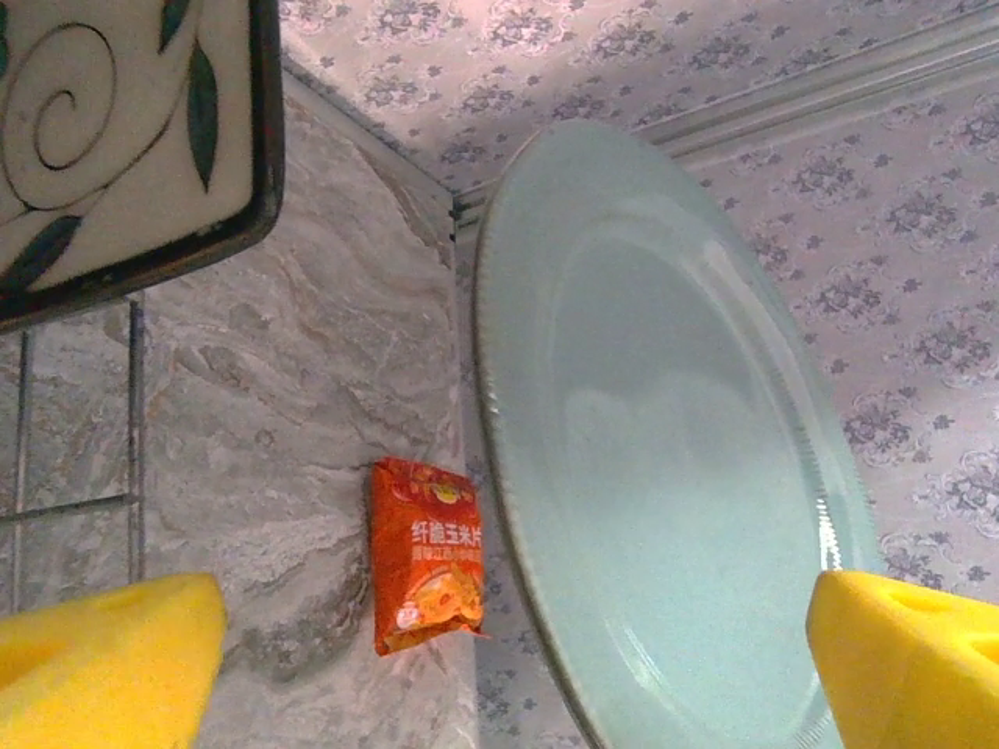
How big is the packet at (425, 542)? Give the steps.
True size ~ 13.3 cm
Edges: (422, 464), (430, 638)
Apparent size = sqrt((430 - 422)**2 + (638 - 464)**2) = 174 px
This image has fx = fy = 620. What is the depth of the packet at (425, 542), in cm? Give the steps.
Depth = focal length * true size / apparent size = 620 * 13.3 / 174 = 47.4 cm
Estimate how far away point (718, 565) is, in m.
0.181
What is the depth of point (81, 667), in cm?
6.5
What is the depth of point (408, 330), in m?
0.556
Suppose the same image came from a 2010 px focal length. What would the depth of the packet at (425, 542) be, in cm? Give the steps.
Depth = focal length * true size / apparent size = 2010 * 13.3 / 174 = 153.6 cm
